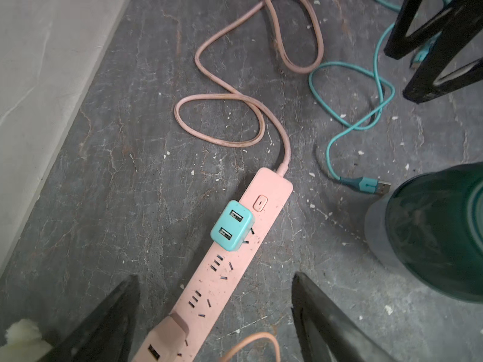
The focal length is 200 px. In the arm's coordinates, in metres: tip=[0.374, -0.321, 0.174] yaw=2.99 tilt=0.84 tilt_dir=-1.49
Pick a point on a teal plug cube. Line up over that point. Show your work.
Teal plug cube: pixel (234, 224)
Spot straight below the gripper: (245, 266)
Offset right in the image ≈ -0.002 m
Offset up in the image ≈ 0.036 m
Image right, in the arm's axes = (cos(yaw), sin(yaw)) = (cos(2.99), sin(2.99)) = (-0.989, 0.151)
Image up, in the arm's axes = (-sin(yaw), cos(yaw)) = (-0.151, -0.989)
Move = offset right × image right + offset up × image up = -0.002 × (-0.989, 0.151) + 0.036 × (-0.151, -0.989) = (-0.003, -0.036) m
Goal = tip + move = (0.374, -0.321) + (-0.003, -0.036) = (0.371, -0.357) m
Length of the move = √((-0.003)² + (-0.036)²) = 0.036 m
Lined up before moving (within 0.02 m)? 0.036 ≥ 0.02, so no
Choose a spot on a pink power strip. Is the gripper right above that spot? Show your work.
Pink power strip: pixel (174, 342)
Spot straight below the gripper: (245, 266)
Offset right in the image ≈ -0.063 m
Offset up in the image ≈ -0.057 m
Image right, in the arm's axes = (cos(yaw), sin(yaw)) = (cos(2.99), sin(2.99)) = (-0.989, 0.151)
Image up, in the arm's axes = (-sin(yaw), cos(yaw)) = (-0.151, -0.989)
Move = offset right × image right + offset up × image up = -0.063 × (-0.989, 0.151) + (-0.057) × (-0.151, -0.989) = (0.071, 0.047) m
Goal = tip + move = (0.374, -0.321) + (0.071, 0.047) = (0.445, -0.274) m
Length of the move = √(0.071² + 0.047²) = 0.085 m
Lined up (within 0.02 m)? 0.085 ≥ 0.02, so no
